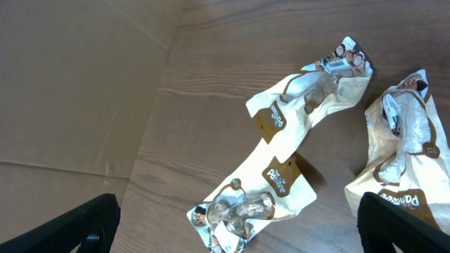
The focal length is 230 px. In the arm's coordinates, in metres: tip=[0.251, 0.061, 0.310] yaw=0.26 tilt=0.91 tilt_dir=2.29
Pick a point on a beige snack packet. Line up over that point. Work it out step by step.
Beige snack packet: at (322, 91)
Going straight down, the gripper lands at: (324, 206)
Error right in the image ≈ 0.022 m
Error up in the image ≈ 0.185 m
Image right, in the arm's axes = (cos(yaw), sin(yaw)) = (cos(0.26), sin(0.26)) = (0.966, 0.257)
Image up, in the arm's axes = (-sin(yaw), cos(yaw)) = (-0.257, 0.966)
Move = error right × image right + error up × image up = 0.022 × (0.966, 0.257) + 0.185 × (-0.257, 0.966) = (-0.026, 0.184) m
New position = tip + move = (0.251, 0.061) + (-0.026, 0.184) = (0.225, 0.245) m
Distance to move = √((-0.026)² + 0.184²) = 0.186 m
Lined up already (within 0.02 m)? 0.186 ≥ 0.02, so no
